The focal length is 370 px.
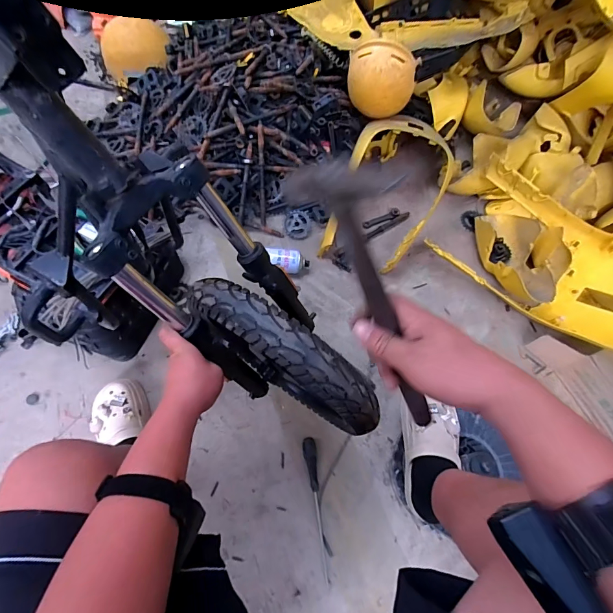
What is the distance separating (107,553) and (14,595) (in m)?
0.148

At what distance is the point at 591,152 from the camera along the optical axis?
130.5cm

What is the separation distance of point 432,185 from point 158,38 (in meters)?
1.143

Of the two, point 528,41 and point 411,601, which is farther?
point 528,41

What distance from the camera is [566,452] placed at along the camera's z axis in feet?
0.809

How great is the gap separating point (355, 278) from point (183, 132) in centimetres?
72.2

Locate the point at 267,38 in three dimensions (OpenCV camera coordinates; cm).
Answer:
(-13.5, -93.7, 129.9)

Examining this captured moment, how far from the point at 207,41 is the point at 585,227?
1.361 metres

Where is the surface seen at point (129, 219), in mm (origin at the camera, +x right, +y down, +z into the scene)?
(-205, -101, 431)

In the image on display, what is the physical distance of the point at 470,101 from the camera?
1.293m

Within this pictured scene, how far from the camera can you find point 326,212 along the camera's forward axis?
1184 millimetres

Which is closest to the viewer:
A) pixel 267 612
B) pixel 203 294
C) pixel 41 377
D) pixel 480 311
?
pixel 203 294

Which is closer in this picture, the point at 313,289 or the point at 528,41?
the point at 313,289

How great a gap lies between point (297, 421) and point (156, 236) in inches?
21.22

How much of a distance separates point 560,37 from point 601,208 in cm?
74.4

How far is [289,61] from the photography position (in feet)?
3.930

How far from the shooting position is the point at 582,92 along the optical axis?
125.2cm

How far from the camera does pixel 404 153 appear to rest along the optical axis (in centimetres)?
133.6

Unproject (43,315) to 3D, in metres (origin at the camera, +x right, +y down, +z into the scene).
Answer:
(-0.519, 0.017, 0.734)

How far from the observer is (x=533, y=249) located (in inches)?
44.23

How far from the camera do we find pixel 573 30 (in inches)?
53.23

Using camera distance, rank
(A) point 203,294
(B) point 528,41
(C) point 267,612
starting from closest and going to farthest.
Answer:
1. (A) point 203,294
2. (C) point 267,612
3. (B) point 528,41

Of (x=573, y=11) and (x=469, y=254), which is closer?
(x=469, y=254)
